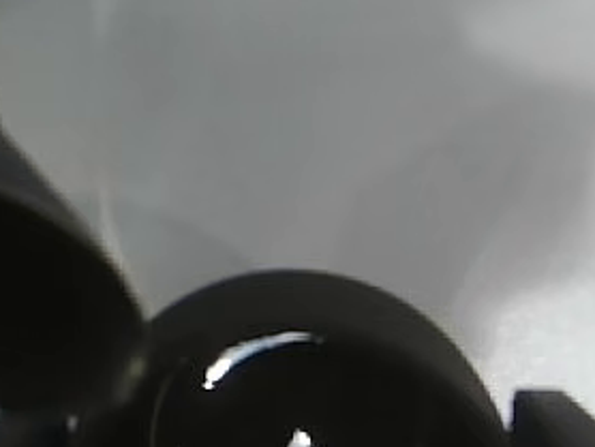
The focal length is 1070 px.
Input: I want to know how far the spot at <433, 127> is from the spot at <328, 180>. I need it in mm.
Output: That's roughly 16 mm.
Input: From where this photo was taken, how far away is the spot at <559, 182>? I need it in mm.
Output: The camera is 149 mm from the spot at <559, 182>.
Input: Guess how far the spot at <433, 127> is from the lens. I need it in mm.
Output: It's about 148 mm away.
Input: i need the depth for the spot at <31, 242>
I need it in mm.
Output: 67 mm from the camera.
